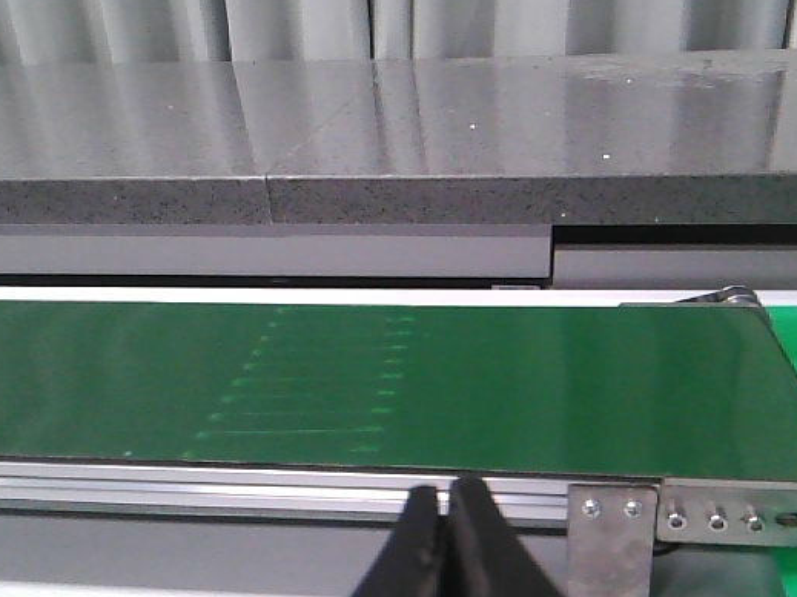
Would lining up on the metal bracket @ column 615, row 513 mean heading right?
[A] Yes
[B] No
A
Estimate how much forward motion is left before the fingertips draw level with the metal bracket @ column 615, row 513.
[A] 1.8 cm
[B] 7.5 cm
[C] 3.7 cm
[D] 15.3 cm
D
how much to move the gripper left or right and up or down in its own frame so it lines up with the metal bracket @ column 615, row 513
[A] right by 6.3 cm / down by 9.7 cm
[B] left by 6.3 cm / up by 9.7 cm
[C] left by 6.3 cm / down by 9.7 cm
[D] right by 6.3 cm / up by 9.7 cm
A
